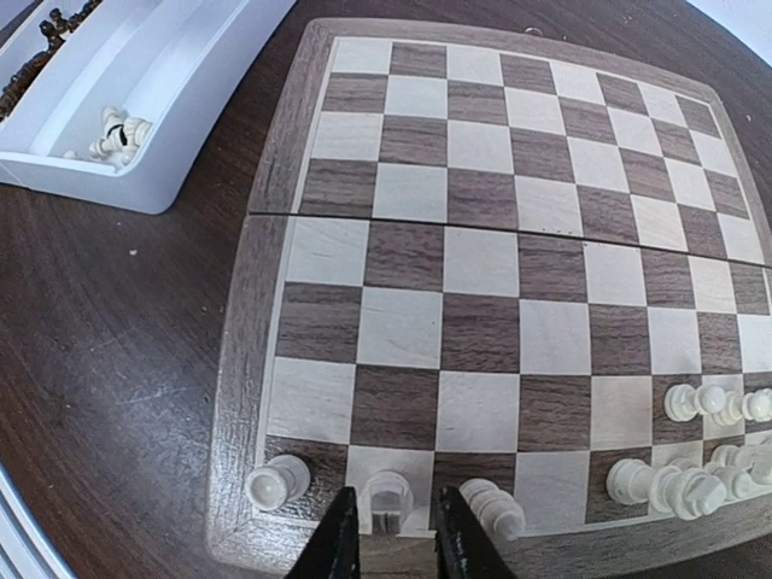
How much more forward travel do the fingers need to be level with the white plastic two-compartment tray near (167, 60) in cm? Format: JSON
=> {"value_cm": 21.3}
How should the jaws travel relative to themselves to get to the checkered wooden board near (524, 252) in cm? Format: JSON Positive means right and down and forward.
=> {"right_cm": 5.2, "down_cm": -3.4, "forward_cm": 9.1}
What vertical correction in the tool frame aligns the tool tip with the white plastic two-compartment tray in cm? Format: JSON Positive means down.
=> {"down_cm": -14.1}
